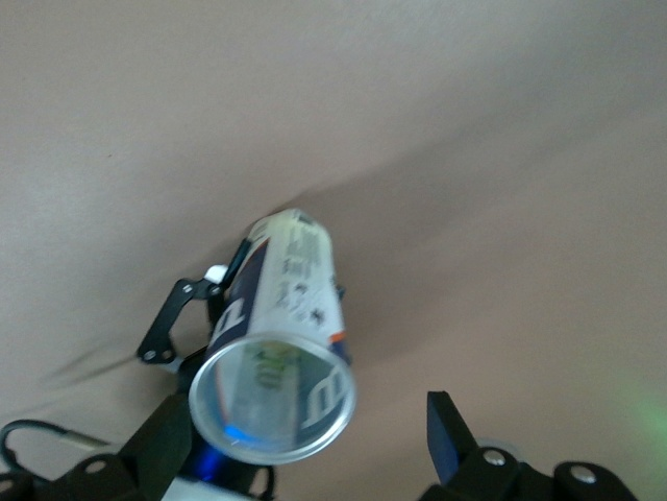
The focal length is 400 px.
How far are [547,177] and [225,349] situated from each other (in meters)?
0.33

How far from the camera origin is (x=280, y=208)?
0.36 metres

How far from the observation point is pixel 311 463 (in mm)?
481

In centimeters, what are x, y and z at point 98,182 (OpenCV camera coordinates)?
(-20.1, -5.9, 33.9)

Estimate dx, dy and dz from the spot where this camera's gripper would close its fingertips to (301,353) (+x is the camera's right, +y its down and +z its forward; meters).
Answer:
(-0.010, 0.001, 0.080)

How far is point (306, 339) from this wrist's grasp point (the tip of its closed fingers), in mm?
24

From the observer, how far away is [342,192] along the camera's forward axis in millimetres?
359

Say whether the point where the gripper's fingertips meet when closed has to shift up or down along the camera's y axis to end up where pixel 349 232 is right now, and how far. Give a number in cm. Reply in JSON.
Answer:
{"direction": "up", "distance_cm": 7.8}

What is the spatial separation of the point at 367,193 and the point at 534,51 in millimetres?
178

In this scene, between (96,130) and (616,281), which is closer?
(96,130)

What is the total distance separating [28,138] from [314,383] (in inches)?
11.96

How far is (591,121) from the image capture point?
0.35 metres

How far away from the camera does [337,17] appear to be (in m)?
0.31

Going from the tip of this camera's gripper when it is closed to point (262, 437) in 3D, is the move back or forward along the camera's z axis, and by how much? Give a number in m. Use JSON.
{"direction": "forward", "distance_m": 0.042}

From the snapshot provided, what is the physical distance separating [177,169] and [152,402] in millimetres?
253

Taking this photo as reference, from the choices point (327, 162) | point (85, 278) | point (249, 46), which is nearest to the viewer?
point (249, 46)

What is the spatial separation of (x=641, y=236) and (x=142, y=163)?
1.560ft

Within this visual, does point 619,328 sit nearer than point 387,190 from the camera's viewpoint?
No

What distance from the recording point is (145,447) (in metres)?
0.11

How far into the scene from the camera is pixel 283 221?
31.2 centimetres

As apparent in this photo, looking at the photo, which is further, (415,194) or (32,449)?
(32,449)

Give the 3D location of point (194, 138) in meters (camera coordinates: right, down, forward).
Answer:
(-0.117, -0.094, 0.332)

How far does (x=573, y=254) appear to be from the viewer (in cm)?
40.1

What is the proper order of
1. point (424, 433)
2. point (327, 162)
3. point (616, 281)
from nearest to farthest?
point (327, 162) → point (616, 281) → point (424, 433)

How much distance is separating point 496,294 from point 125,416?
1.363ft

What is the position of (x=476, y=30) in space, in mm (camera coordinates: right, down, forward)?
(112, -176, 318)

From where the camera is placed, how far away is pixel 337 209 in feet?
1.20
